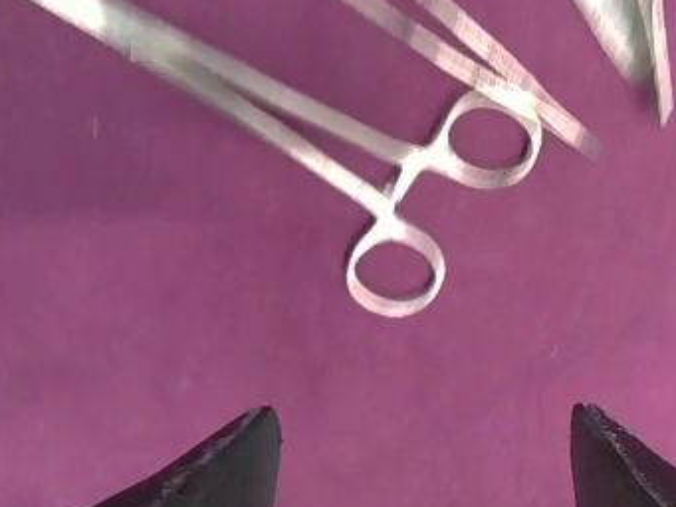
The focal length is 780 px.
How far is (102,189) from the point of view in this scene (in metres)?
0.190

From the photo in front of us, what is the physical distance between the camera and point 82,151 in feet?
0.609

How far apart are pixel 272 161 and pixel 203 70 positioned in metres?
0.026

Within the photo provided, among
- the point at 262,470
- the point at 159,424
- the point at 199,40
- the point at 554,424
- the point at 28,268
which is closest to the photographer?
the point at 262,470

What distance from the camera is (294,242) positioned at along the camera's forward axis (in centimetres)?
20.5

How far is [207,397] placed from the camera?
22.4 centimetres

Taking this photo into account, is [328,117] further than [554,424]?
No

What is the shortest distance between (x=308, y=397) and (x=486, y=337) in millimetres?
56

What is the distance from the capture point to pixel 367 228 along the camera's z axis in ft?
0.676

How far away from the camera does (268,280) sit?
0.686 feet

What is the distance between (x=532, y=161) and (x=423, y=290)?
0.047 meters

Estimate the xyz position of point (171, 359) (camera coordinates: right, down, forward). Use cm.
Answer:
(-4.4, 2.9, 21.6)

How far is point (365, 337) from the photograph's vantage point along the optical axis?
22.3 centimetres

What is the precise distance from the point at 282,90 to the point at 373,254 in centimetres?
5.1

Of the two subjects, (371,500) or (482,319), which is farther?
(371,500)

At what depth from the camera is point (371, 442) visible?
24.3 cm

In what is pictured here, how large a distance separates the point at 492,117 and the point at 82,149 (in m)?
0.097

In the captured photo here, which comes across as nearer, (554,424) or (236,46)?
(236,46)

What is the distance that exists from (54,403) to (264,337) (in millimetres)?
57

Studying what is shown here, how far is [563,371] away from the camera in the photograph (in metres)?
0.243

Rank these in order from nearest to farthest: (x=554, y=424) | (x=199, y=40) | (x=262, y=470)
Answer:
(x=262, y=470) → (x=199, y=40) → (x=554, y=424)

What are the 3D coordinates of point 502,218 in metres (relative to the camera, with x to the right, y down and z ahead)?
(0.046, -0.010, 0.211)

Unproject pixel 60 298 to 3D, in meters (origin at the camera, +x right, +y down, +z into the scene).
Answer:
(-0.067, 0.011, 0.202)
